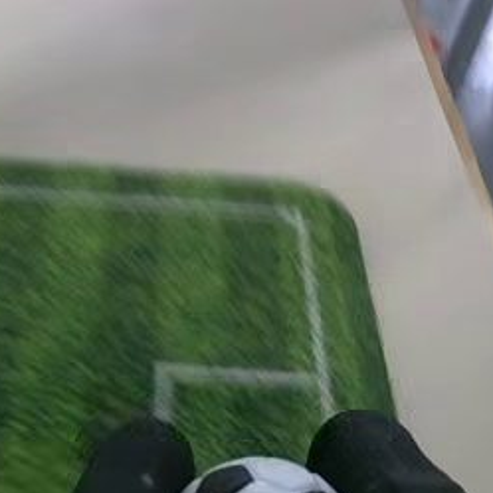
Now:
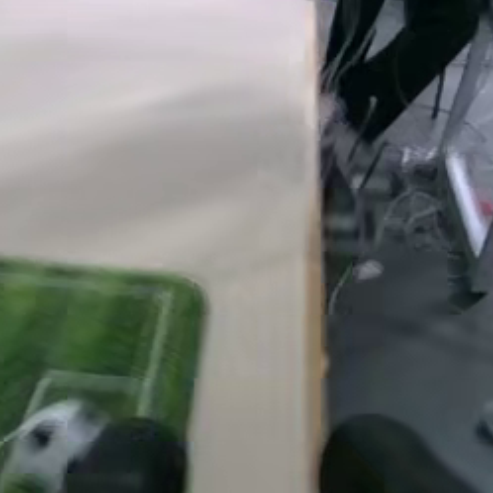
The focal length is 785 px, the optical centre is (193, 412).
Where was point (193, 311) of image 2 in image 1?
[340, 243]
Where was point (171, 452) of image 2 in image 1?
on the gripper
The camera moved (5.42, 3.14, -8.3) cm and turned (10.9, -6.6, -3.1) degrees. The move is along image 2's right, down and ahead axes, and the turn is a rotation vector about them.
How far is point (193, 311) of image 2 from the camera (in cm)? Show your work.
In image 1: (340, 243)
Lens distortion: small
With the camera's turn undone = (340, 243) rotated by (-10.9, 6.6, 3.1) degrees = (437, 403)
Shift in x = 437 - 193 = 244 px
Pixels from centre = 437 - 193 = 244 px
Depth = (focal length * move right - pixels from centre * move ahead) / shift = (785 * 5.42 - 244 * (-8.3)) / 244 = (4254.7 - (-2025.2)) / 244 = 6279.9 / 244 = 25.7 cm
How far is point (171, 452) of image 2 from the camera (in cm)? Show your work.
In image 1: it moves with the camera, so can't triangulate
Depth ≈ 9.9 cm
